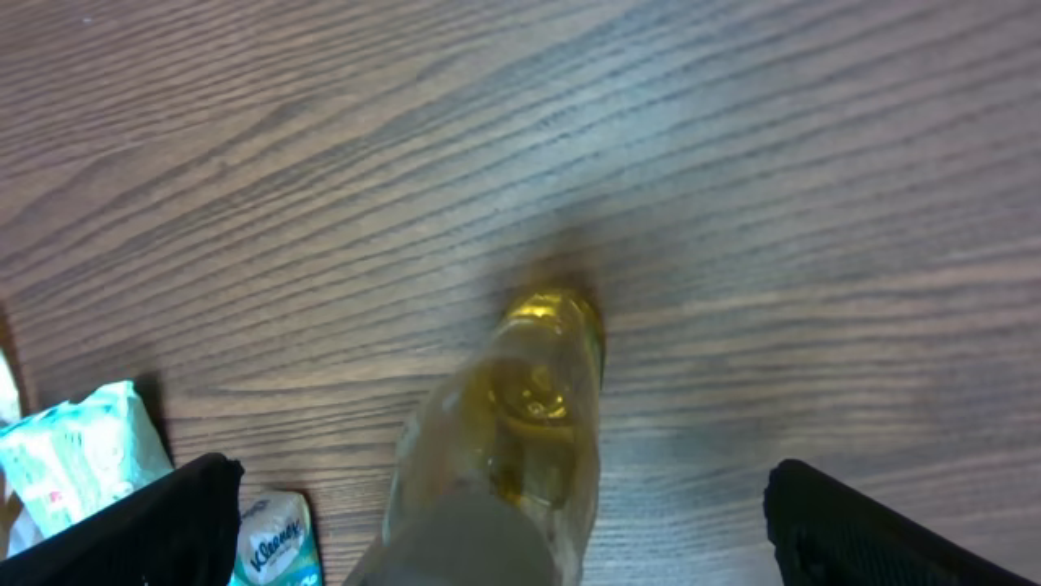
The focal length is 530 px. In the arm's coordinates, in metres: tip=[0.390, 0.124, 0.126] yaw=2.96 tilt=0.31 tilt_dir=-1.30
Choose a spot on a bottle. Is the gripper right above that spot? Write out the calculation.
Bottle: at (490, 515)
Where the gripper would land: (514, 483)
Offset right in the picture ~ -0.002 m
Offset up in the picture ~ 0.002 m
Picture right, in the arm's axes = (cos(yaw), sin(yaw)) = (cos(2.96), sin(2.96)) = (-0.984, 0.181)
Picture up, in the arm's axes = (-sin(yaw), cos(yaw)) = (-0.181, -0.984)
Move = offset right * picture right + offset up * picture up = -0.002 * (-0.984, 0.181) + 0.002 * (-0.181, -0.984) = (0.002, -0.002) m
Target = tip + move = (0.390, 0.124) + (0.002, -0.002) = (0.392, 0.122) m
Length of the move = sqrt(0.002**2 + (-0.002)**2) = 0.003 m
Lined up (within 0.02 m)? 0.003 < 0.02, so yes
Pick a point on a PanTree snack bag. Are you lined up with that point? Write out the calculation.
PanTree snack bag: at (277, 554)
Where the gripper would land: (514, 483)
Offset right in the picture ~ -0.121 m
Offset up in the picture ~ -0.101 m
Picture right, in the arm's axes = (cos(yaw), sin(yaw)) = (cos(2.96), sin(2.96)) = (-0.984, 0.181)
Picture up, in the arm's axes = (-sin(yaw), cos(yaw)) = (-0.181, -0.984)
Move = offset right * picture right + offset up * picture up = -0.121 * (-0.984, 0.181) + (-0.101) * (-0.181, -0.984) = (0.137, 0.077) m
Target = tip + move = (0.390, 0.124) + (0.137, 0.077) = (0.527, 0.201) m
Length of the move = sqrt(0.137**2 + 0.077**2) = 0.157 m
Lined up (within 0.02 m)? 0.157 >= 0.02, so no
